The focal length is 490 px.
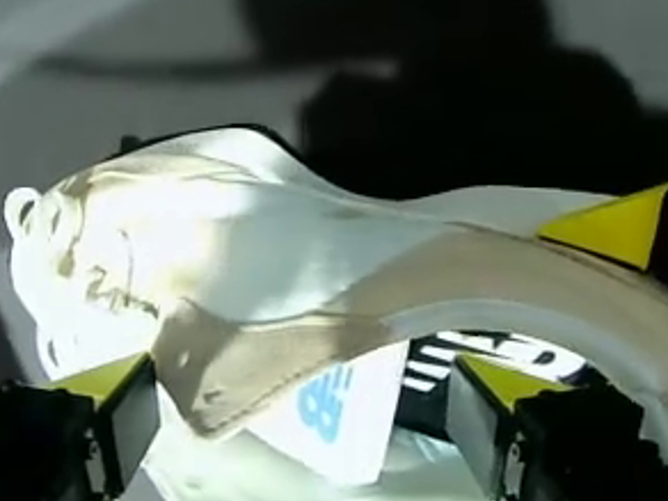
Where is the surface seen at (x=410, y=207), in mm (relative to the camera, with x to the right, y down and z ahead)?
(28, -16, 176)

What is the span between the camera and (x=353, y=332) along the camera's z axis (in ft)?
0.321

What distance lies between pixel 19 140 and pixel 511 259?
28.9 centimetres

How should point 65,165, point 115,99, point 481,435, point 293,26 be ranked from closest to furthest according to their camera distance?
point 481,435
point 293,26
point 115,99
point 65,165

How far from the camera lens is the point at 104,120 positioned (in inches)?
8.74

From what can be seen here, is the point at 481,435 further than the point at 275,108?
No

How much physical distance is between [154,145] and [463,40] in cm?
14.0

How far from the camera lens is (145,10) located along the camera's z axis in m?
0.195

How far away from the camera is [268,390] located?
0.098m

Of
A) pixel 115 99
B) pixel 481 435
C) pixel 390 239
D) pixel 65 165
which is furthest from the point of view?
pixel 65 165

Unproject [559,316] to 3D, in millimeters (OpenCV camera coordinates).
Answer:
(45, 14, 90)

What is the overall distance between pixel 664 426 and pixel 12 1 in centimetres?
36.2

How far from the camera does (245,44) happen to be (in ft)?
0.601

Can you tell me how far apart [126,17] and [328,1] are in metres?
0.106

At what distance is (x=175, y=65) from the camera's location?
0.198 metres

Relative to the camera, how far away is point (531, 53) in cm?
14.8

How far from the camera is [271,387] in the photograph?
9.8 centimetres

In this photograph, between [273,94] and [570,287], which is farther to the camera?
[273,94]

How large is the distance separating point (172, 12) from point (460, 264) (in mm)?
172

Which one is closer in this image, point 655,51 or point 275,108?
point 655,51

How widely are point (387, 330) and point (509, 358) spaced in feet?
0.212

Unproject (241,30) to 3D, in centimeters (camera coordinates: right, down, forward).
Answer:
(-3.8, -9.0, 18.2)

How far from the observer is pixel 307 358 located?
0.098m
